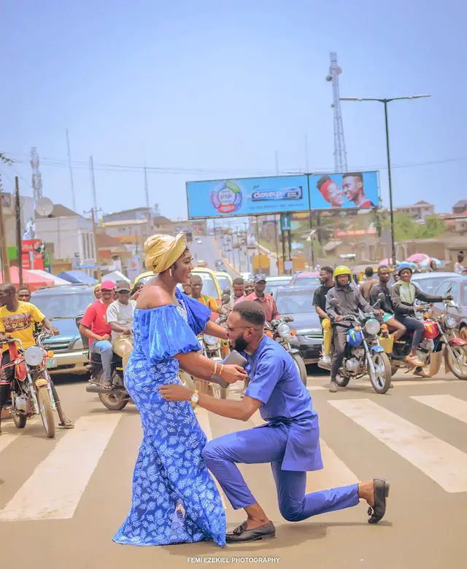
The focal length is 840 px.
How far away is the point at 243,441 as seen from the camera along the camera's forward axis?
524 cm

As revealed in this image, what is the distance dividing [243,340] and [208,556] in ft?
4.36

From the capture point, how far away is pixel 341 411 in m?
10.9

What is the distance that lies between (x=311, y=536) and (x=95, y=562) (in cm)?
140

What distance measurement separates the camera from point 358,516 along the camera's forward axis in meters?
6.01

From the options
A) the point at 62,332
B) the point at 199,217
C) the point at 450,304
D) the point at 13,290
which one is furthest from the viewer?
the point at 199,217

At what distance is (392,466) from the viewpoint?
7.59m

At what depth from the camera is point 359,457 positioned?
8.05m

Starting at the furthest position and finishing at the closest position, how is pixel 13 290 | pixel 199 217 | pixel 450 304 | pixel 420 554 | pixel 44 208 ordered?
1. pixel 199 217
2. pixel 44 208
3. pixel 450 304
4. pixel 13 290
5. pixel 420 554

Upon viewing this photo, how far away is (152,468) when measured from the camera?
5266mm

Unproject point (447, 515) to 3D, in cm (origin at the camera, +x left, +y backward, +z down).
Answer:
(-151, -592, 163)

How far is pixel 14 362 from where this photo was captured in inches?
400

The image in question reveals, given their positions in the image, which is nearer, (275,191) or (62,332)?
(62,332)

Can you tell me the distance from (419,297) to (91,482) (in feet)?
25.8

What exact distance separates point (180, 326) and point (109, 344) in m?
6.80

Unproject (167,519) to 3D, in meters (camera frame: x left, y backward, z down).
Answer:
(0.41, -5.28, 1.48)

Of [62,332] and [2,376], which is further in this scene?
[62,332]

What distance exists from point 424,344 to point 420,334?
251 millimetres

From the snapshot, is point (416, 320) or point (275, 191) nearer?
point (416, 320)

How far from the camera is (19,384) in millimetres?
10281

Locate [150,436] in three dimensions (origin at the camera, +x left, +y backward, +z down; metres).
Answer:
(0.52, -5.27, 0.95)

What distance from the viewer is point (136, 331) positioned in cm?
531

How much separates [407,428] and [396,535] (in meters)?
4.08
